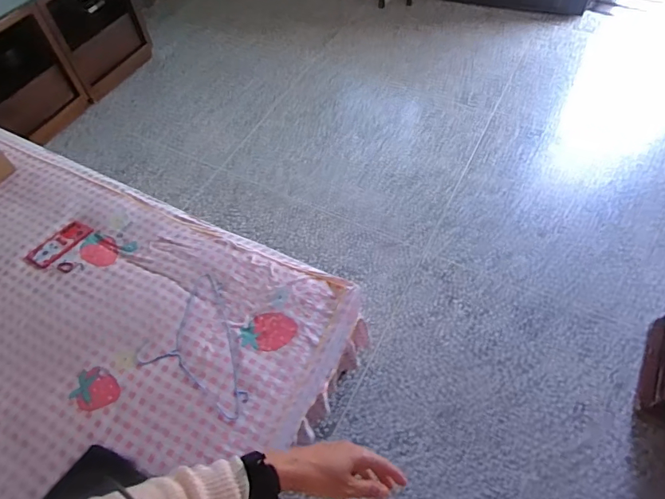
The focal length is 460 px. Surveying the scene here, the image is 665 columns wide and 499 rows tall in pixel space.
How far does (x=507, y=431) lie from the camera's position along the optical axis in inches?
56.90

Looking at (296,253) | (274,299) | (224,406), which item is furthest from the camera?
(296,253)

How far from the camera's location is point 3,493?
994 mm

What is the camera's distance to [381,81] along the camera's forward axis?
2.489 m

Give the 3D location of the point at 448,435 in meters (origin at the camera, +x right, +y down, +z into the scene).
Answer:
(0.369, 0.592, 1.450)

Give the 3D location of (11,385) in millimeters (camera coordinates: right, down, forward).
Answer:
(-768, 325, 1090)

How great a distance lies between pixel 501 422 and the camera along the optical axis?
1462mm

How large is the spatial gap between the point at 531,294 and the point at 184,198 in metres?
1.543

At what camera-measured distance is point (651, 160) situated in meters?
2.069

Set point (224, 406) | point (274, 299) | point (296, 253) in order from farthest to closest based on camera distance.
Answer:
point (296, 253)
point (274, 299)
point (224, 406)

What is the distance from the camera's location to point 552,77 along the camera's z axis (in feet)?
8.078

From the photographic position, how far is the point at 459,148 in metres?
2.158

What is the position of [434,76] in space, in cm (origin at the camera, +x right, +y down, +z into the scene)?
(56.1, -94.5, 249.3)

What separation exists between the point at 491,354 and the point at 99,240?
4.371ft

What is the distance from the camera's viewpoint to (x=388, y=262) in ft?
5.989

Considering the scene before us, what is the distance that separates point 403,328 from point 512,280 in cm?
47.0

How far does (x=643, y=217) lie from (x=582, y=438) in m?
1.008

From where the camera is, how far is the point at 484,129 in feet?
7.273

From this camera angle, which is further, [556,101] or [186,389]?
[556,101]

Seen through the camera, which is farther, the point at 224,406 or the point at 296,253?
the point at 296,253

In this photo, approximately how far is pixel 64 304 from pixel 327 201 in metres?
1.130

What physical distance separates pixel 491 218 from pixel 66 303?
157.9 centimetres

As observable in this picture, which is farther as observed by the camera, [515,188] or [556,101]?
[556,101]
